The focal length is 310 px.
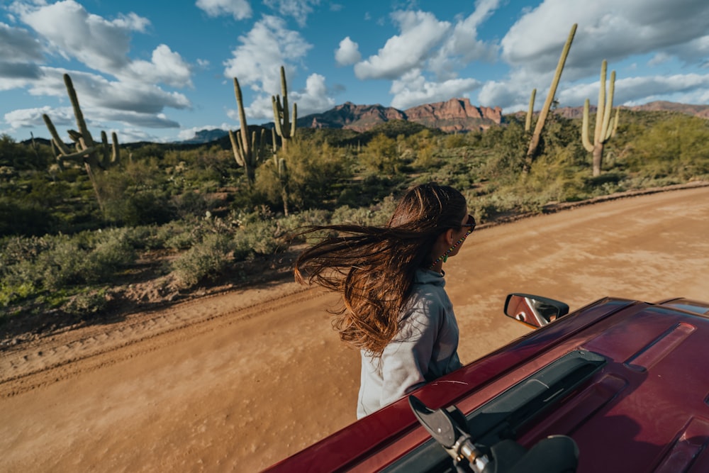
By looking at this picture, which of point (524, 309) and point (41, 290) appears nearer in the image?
point (524, 309)

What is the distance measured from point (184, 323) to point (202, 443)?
2344 millimetres

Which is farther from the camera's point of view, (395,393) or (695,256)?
(695,256)

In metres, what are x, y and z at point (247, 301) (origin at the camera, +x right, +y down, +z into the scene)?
(-1.84, 1.12, 5.31)

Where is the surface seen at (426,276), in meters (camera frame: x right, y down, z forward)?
(0.34, 0.18, 1.45)

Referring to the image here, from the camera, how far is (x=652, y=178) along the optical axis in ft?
61.3

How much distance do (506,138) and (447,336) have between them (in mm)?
20342

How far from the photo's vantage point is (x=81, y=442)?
9.41 ft

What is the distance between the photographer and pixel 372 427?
1.10 meters

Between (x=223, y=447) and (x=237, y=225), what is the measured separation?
28.6 feet

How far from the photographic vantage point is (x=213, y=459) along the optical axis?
2643mm

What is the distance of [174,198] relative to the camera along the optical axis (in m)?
14.2

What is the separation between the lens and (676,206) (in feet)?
36.8

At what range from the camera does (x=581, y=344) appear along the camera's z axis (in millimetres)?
1545

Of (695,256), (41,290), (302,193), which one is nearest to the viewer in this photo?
(41,290)

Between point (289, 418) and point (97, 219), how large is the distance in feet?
48.9

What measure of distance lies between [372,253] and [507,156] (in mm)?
19760

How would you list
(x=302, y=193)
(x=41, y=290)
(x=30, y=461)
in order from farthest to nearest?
1. (x=302, y=193)
2. (x=41, y=290)
3. (x=30, y=461)

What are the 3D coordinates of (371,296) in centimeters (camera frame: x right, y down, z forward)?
(8, 29, 149)

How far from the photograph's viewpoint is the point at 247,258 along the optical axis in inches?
261

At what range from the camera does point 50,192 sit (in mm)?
16016

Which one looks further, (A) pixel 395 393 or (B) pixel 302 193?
(B) pixel 302 193

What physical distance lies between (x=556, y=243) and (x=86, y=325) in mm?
9650
